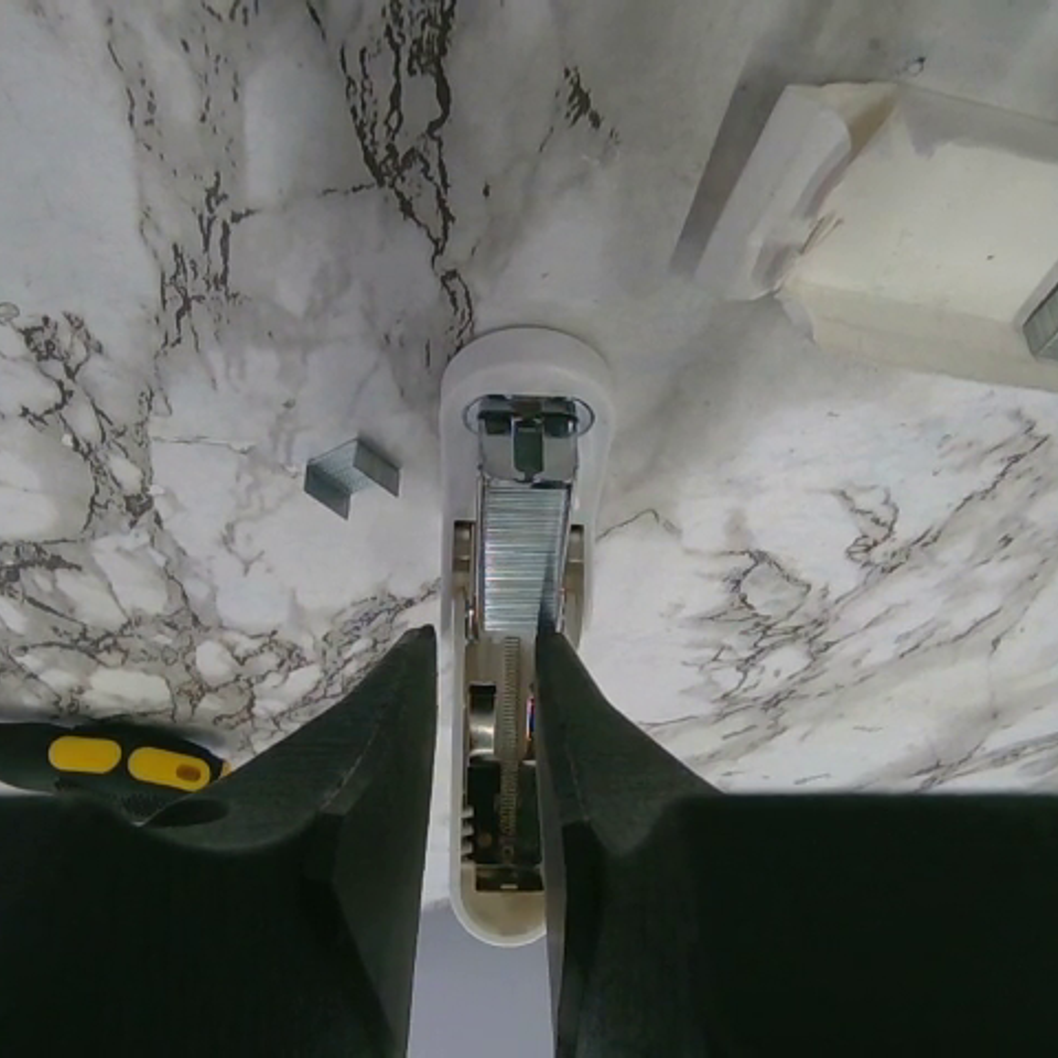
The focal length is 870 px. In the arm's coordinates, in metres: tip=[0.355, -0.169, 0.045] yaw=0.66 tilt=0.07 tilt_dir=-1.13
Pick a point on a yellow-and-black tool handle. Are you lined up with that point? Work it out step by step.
Yellow-and-black tool handle: pixel (133, 765)
Going straight down, the gripper lands at: (486, 649)
Gap right in the picture ≈ -0.106 m
Gap up in the picture ≈ -0.107 m
Picture right, in the arm's axes = (cos(yaw), sin(yaw)) = (cos(0.66), sin(0.66)) = (0.790, 0.613)
Picture up, in the arm's axes = (-sin(yaw), cos(yaw)) = (-0.613, 0.790)
Move = gap right × picture right + gap up × picture up = -0.106 × (0.790, 0.613) + (-0.107) × (-0.613, 0.790) = (-0.018, -0.150) m
Target = tip + move = (0.355, -0.169) + (-0.018, -0.150) = (0.337, -0.319) m
Length of the move = √((-0.018)² + (-0.150)²) = 0.151 m
Lined up (within 0.02 m)? 0.151 ≥ 0.02, so no
